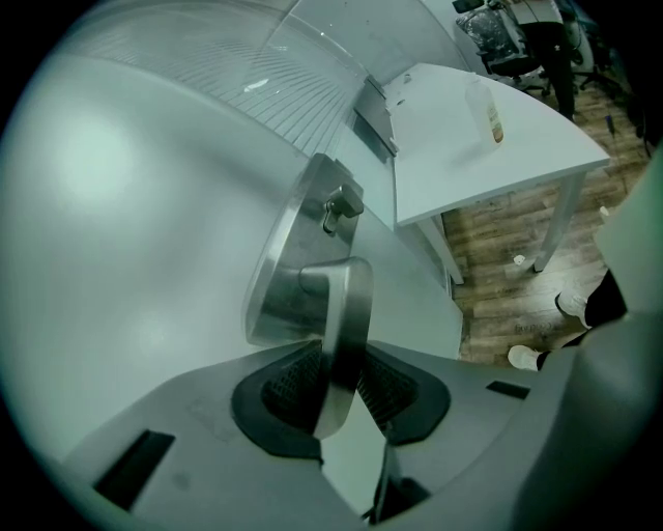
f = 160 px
Input: How far from the camera would you say the point at [342, 152] is?
Output: Roughly 37.3 cm.
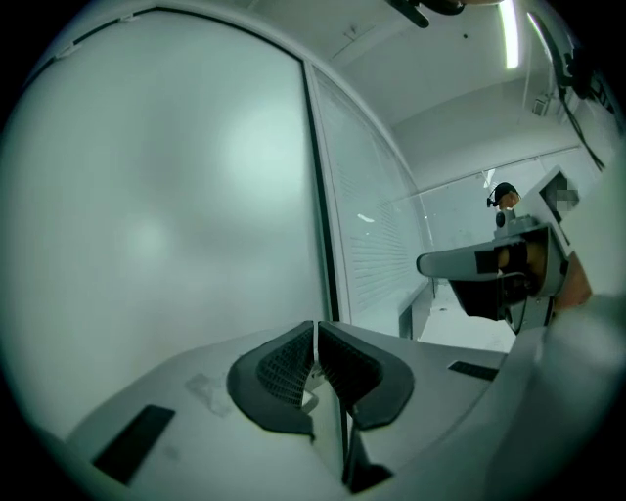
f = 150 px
Input: How far from the camera would you say the point at [434, 310] is?
Output: Roughly 96.4 cm.
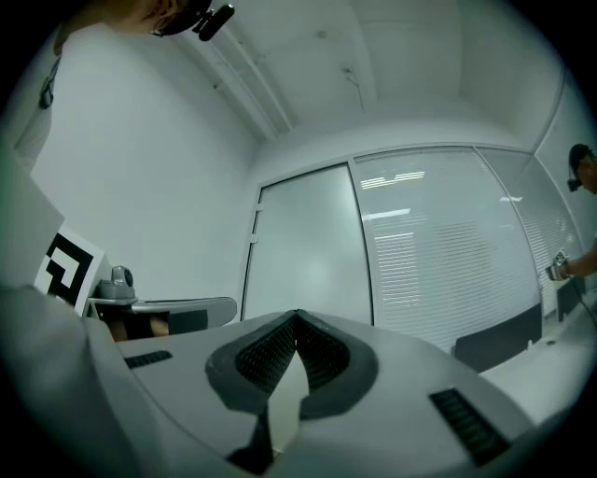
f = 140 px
Input: How far from the camera would you say the door at [303, 251] is?
Output: Roughly 96.4 cm.
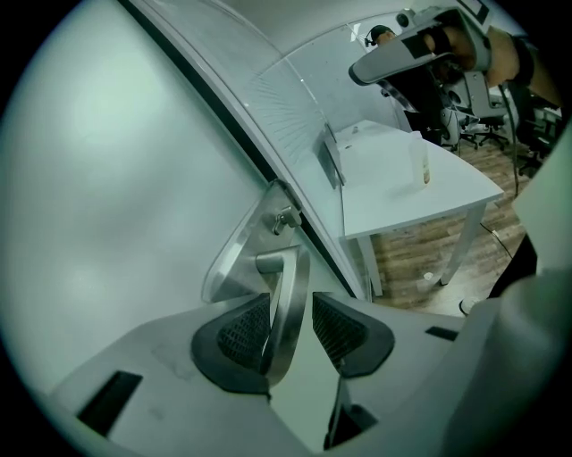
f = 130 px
Input: How far from the camera would you say the small knob at [283, 219] is?
Output: Roughly 17.2 cm.
